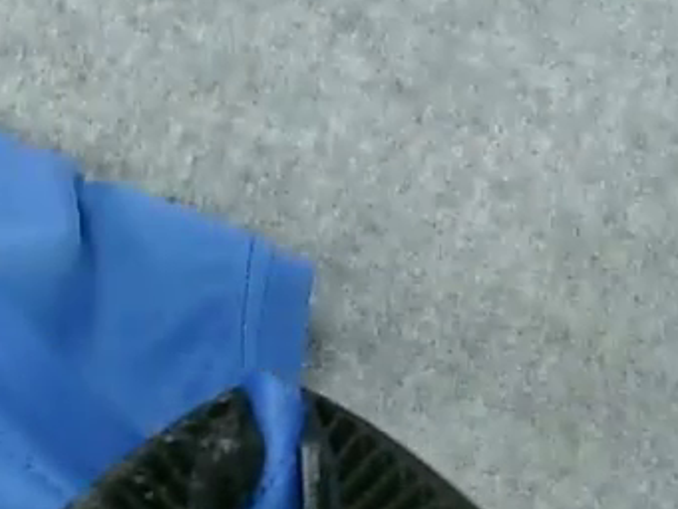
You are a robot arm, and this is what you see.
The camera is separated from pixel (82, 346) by 28.6 cm.
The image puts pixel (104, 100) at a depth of 32.0 cm.
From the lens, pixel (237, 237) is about 30.3 cm away.
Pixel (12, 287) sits 27.6 cm from the camera.
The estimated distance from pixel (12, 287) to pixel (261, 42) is 13.2 cm.
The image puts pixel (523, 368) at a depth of 35.9 cm.
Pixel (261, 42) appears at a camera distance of 34.1 cm.
